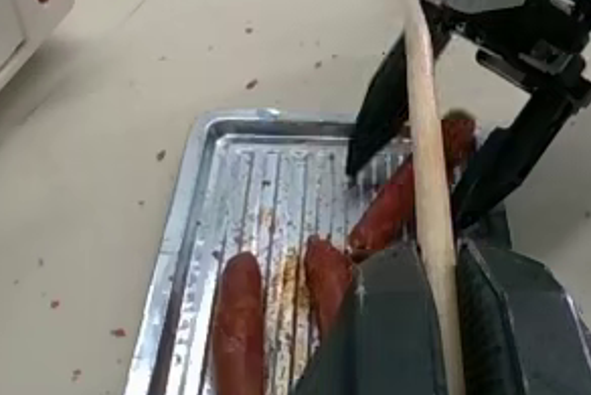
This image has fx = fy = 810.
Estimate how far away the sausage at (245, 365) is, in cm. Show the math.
Real size ≈ 1.7 cm
Endpoints: (213, 365), (264, 365)
Apparent size = 264 − 213 = 51 px
Depth = focal length × real size / apparent size = 810 × 1.7 / 51 = 27.0 cm
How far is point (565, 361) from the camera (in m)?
0.07
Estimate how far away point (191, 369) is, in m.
0.28
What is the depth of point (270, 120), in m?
0.38
